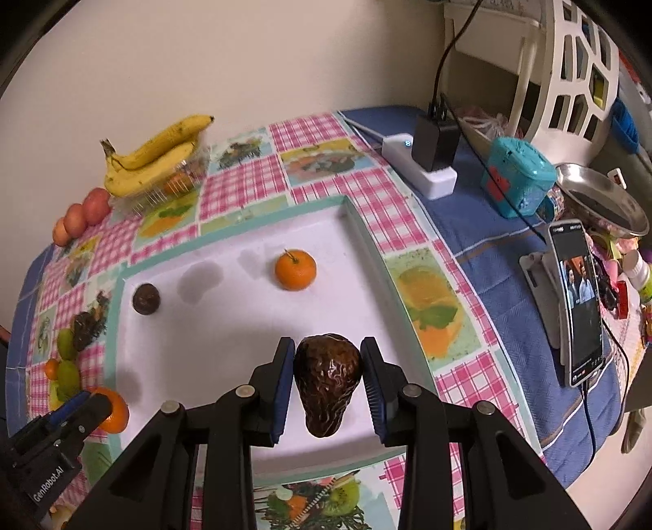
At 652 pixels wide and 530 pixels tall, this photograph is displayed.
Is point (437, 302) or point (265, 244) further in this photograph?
point (265, 244)

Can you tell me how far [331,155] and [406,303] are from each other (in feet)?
0.755

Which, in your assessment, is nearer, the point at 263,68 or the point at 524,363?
the point at 524,363

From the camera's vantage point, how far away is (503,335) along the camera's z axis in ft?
0.571

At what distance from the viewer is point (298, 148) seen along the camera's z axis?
345 mm

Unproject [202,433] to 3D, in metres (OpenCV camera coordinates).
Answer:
(-0.038, 0.048, 0.061)

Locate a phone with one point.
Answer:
[579, 302]

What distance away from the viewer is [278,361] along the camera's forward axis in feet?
0.304

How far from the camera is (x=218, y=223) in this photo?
0.265 m

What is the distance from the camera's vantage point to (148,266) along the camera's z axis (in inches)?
9.06

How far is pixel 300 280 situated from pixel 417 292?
0.329ft

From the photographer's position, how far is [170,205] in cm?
31.1

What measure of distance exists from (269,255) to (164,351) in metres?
0.142

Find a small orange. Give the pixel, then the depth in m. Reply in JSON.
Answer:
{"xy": [296, 269], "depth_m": 0.196}

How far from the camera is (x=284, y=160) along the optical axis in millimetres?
329

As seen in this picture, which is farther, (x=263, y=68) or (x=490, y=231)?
(x=263, y=68)

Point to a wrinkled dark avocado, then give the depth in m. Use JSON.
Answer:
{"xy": [328, 381], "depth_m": 0.089}

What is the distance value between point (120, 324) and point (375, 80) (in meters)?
0.572

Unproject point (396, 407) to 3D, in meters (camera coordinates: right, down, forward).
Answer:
(0.023, 0.040, 0.070)

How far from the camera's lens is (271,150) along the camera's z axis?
0.352 metres
